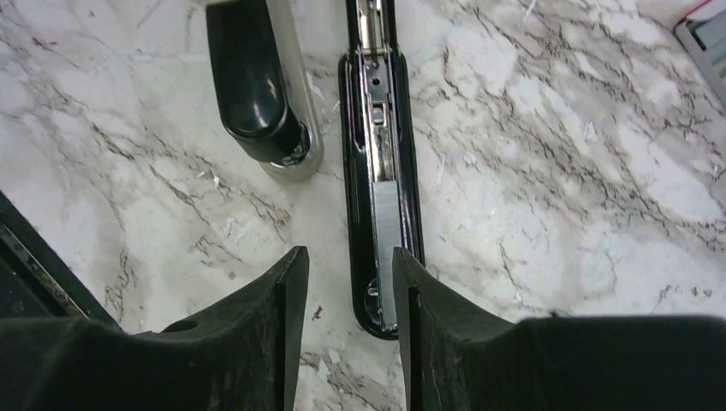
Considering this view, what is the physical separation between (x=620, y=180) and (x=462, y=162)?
0.089 m

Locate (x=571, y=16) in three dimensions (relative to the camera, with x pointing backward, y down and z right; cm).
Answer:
(-20.5, -10.6, 11.5)

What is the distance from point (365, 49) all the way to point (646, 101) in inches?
6.28

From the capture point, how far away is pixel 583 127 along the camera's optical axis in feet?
0.675

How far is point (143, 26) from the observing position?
0.687 feet

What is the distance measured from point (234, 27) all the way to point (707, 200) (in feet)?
0.851

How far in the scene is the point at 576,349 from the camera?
3.2cm

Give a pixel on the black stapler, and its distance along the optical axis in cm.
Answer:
(377, 128), 18.1 cm

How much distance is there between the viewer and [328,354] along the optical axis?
0.211m

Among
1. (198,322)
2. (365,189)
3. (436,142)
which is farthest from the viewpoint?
(436,142)

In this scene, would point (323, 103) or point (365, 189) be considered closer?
point (365, 189)

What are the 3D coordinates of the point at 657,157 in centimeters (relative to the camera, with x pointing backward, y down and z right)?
(-20.5, -2.8, 16.3)

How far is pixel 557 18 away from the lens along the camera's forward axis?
0.672ft

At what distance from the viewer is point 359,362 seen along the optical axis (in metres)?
0.211

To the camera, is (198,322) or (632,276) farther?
(632,276)

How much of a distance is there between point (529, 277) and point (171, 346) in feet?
0.661

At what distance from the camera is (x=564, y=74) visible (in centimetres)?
20.5

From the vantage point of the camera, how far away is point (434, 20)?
206mm
